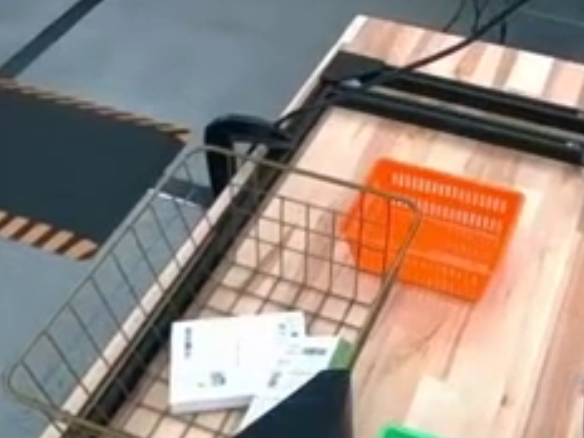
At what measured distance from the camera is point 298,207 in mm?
853

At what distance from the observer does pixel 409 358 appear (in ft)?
2.340

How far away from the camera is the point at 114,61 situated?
8.223 ft

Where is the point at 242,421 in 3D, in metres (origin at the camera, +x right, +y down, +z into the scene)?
(-0.038, 0.167, 0.673)

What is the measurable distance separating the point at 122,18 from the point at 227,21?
1.084 ft

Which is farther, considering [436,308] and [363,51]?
[363,51]

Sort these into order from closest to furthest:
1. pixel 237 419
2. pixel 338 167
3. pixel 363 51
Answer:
pixel 237 419, pixel 338 167, pixel 363 51

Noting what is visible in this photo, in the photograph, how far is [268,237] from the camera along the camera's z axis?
827 mm

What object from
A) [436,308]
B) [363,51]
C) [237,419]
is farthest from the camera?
[363,51]

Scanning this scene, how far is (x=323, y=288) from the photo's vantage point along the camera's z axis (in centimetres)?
77.7

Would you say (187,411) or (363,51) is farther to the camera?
(363,51)

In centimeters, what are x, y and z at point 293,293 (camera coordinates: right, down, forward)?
(0.4, 7.1, 77.4)

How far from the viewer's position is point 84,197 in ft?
6.850

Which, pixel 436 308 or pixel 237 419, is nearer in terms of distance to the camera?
pixel 237 419

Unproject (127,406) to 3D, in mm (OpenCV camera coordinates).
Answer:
(-135, 157, 698)

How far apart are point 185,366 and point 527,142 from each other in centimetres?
45.4

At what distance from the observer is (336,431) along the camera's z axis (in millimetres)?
87

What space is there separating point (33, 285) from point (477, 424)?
143.1cm

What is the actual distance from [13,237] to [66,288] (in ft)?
0.717

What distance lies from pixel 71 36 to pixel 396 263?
2207 mm

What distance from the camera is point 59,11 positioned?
272.8cm

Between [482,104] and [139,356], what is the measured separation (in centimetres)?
49.1

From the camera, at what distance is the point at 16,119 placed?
2331 mm
